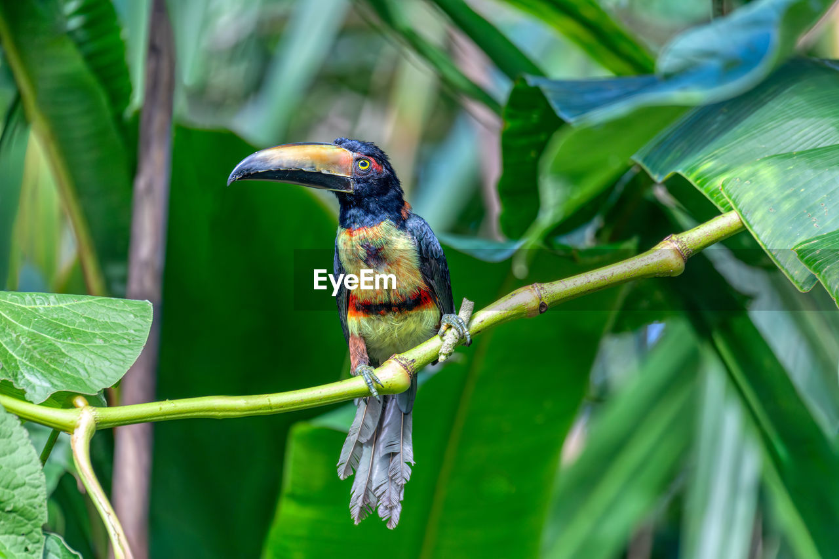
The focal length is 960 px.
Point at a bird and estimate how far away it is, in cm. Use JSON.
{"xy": [371, 308], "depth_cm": 84.5}
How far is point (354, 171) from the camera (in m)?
0.849
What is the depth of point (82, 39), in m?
1.105
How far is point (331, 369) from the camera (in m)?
1.144
